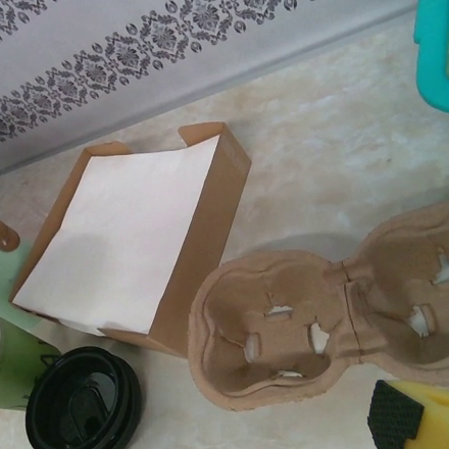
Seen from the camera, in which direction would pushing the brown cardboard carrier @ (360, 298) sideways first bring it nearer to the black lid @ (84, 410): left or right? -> Left.
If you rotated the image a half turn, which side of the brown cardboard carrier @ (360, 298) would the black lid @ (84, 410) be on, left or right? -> Right.
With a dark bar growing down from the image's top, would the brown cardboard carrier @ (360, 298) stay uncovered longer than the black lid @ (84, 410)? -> No.
